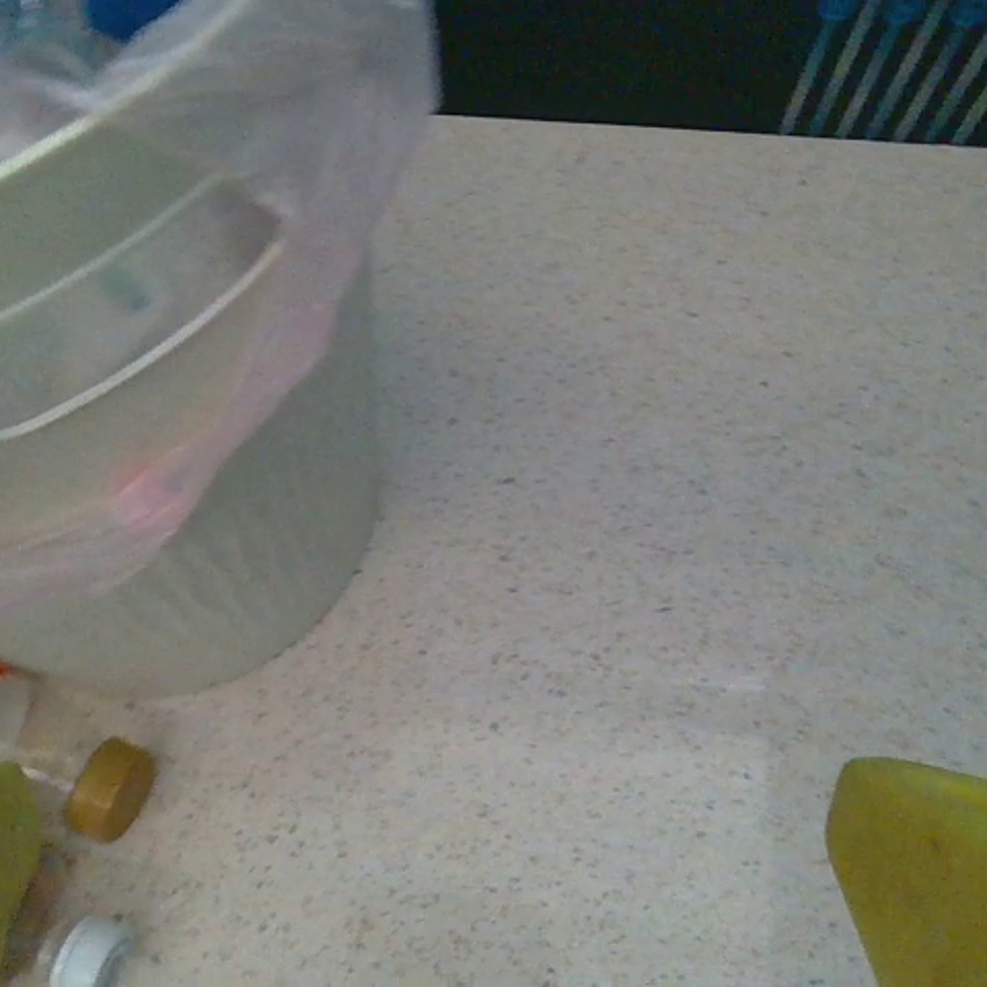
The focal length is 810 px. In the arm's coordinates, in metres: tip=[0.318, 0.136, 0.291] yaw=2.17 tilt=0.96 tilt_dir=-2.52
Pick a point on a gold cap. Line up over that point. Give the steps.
Gold cap: at (110, 786)
Going straight down, the gripper lands at: (448, 900)
Offset right in the picture ≈ -0.134 m
Offset up in the picture ≈ 0.041 m
Picture right, in the arm's axes = (cos(yaw), sin(yaw)) = (cos(2.17), sin(2.17)) = (-0.564, 0.826)
Picture up, in the arm's axes = (-sin(yaw), cos(yaw)) = (-0.826, -0.564)
Move = offset right × picture right + offset up × picture up = -0.134 × (-0.564, 0.826) + 0.041 × (-0.826, -0.564) = (0.042, -0.134) m
New position = tip + move = (0.318, 0.136) + (0.042, -0.134) = (0.360, 0.002) m
Length of the move = √(0.042² + (-0.134)²) = 0.140 m
Lined up to begin with (within 0.02 m)? 0.140 ≥ 0.02, so no
